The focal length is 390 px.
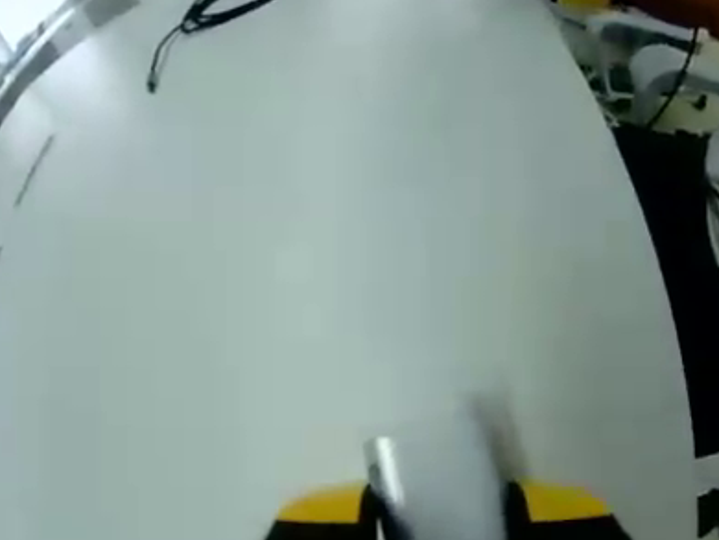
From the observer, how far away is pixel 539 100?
0.620 ft

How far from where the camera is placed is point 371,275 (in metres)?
0.163

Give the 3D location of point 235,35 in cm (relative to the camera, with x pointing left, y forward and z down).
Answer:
(13.3, 31.7, -22.8)

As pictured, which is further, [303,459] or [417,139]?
[417,139]

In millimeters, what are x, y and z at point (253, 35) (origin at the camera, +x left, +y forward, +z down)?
(109, 305, -216)

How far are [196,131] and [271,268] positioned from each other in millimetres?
144

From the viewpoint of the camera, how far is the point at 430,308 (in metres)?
0.150

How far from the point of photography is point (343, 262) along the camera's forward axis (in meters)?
0.169

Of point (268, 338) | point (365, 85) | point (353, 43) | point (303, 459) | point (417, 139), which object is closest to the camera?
point (303, 459)

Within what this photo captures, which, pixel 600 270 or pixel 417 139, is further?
pixel 417 139

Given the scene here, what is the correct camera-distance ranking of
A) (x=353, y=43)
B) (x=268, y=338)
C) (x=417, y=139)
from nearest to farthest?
(x=268, y=338)
(x=417, y=139)
(x=353, y=43)

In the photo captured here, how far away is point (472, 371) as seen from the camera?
135 millimetres

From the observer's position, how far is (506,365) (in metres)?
0.132

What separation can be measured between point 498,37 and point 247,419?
0.275m

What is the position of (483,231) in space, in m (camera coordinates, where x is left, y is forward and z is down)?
(-0.053, 0.159, -0.017)

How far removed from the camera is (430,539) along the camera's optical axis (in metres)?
0.081

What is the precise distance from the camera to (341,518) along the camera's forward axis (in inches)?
3.26

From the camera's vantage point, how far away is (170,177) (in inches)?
9.14

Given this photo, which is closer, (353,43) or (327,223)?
(327,223)

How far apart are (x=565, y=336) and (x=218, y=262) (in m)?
0.162

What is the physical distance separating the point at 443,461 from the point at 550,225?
0.370ft

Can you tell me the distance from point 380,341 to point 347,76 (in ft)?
0.580

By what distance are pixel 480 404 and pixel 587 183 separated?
11.5cm
